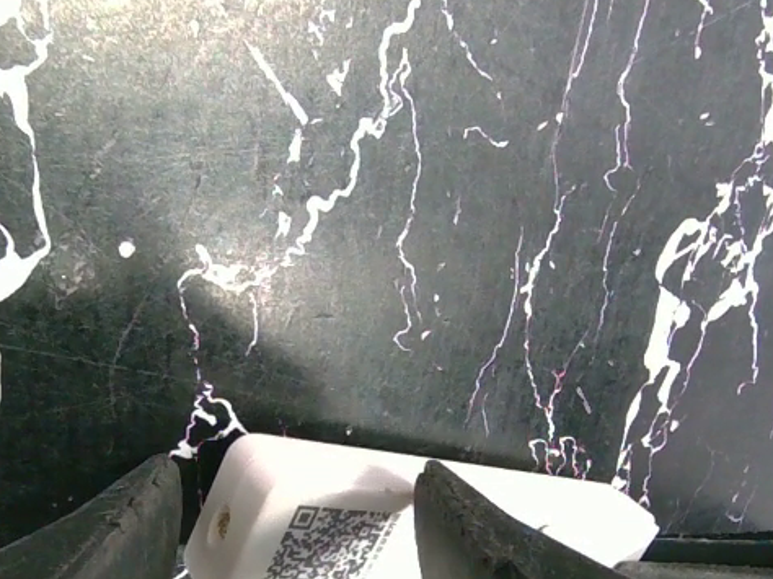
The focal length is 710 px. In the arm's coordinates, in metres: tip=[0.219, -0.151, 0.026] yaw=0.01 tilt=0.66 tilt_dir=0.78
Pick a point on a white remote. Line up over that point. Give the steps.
White remote: at (300, 555)
Where the gripper would land: (294, 470)
Gap right in the picture ≈ -0.005 m
Gap up in the picture ≈ -0.013 m
Picture right, in the arm's axes = (cos(yaw), sin(yaw)) = (cos(0.01), sin(0.01)) = (1.000, 0.010)
Picture up, in the arm's axes = (-sin(yaw), cos(yaw)) = (-0.010, 1.000)
Move = gap right × picture right + gap up × picture up = -0.005 × (1.000, 0.010) + (-0.013) × (-0.010, 1.000) = (-0.005, -0.013) m
New position = tip + move = (0.219, -0.151) + (-0.005, -0.013) = (0.214, -0.164) m
Length of the move = √((-0.005)² + (-0.013)²) = 0.014 m
Lined up to begin with (within 0.02 m)? 0.014 < 0.02, so yes
